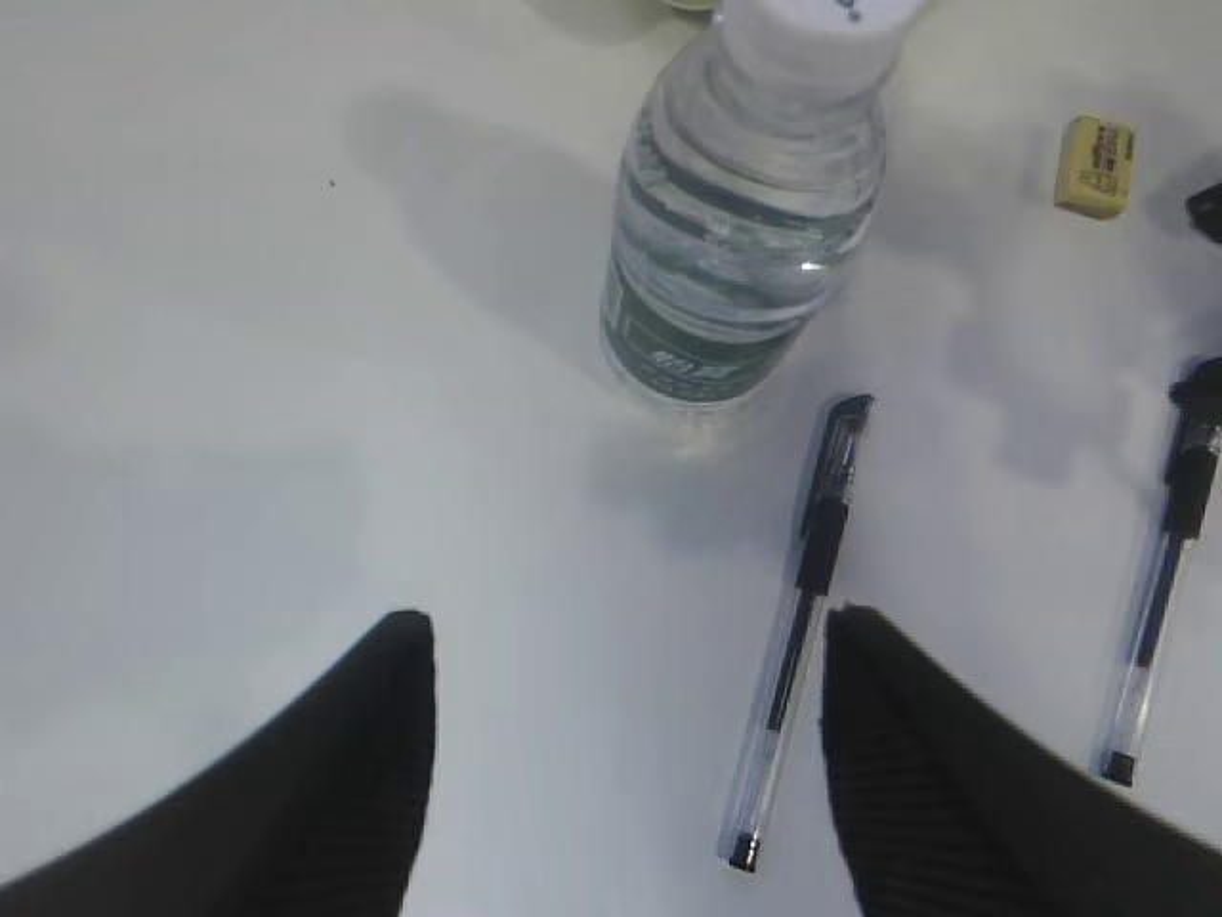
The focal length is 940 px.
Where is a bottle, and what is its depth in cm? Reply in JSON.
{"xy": [753, 153], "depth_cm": 17.8}
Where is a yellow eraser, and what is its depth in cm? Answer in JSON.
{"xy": [1096, 151], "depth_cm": 33.8}
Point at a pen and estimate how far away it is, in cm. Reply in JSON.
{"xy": [825, 516], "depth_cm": 30.2}
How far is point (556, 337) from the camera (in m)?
0.316
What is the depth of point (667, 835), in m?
0.279
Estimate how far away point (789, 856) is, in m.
0.280
